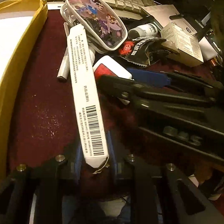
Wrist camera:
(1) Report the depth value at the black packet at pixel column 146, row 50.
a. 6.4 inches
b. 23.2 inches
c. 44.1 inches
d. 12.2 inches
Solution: a
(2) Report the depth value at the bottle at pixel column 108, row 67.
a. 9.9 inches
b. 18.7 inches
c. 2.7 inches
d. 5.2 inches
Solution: d
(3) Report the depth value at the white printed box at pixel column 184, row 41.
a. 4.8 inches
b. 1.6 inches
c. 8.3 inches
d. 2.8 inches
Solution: c
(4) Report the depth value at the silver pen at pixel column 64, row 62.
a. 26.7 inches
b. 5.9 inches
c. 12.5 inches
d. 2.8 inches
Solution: b
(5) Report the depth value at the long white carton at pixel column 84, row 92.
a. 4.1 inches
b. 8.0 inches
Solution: a
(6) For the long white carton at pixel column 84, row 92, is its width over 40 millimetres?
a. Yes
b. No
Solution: b
